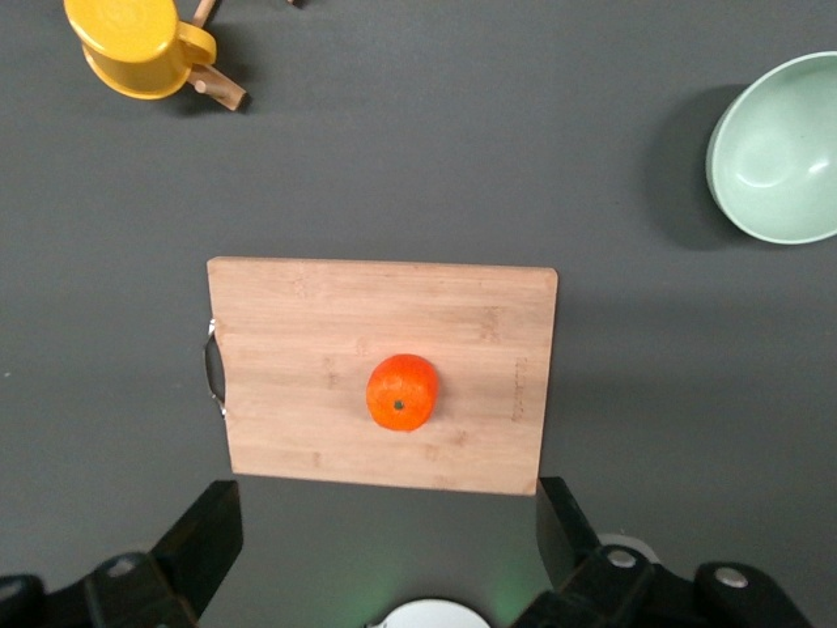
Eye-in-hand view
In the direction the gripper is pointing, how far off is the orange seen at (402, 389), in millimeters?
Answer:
283 millimeters
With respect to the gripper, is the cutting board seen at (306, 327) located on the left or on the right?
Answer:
left
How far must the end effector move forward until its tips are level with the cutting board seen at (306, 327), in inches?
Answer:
13.3 inches
